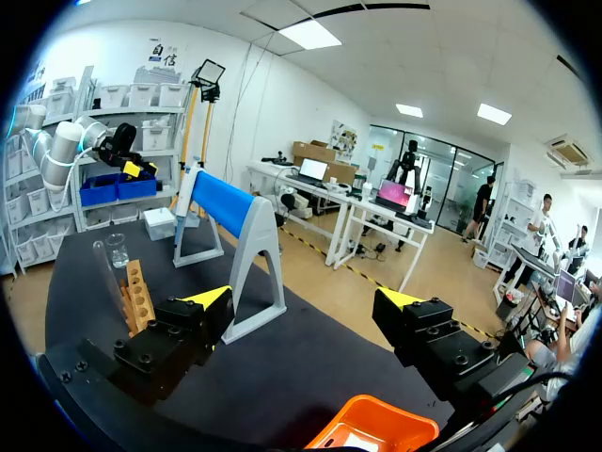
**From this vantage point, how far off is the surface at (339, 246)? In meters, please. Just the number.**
2.388

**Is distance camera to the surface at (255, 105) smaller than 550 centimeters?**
Yes.

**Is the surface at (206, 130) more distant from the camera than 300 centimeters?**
No.

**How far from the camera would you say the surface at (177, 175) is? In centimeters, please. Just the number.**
190.2

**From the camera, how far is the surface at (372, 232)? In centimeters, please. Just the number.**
323.2

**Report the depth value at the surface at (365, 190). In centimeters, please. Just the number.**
183.7

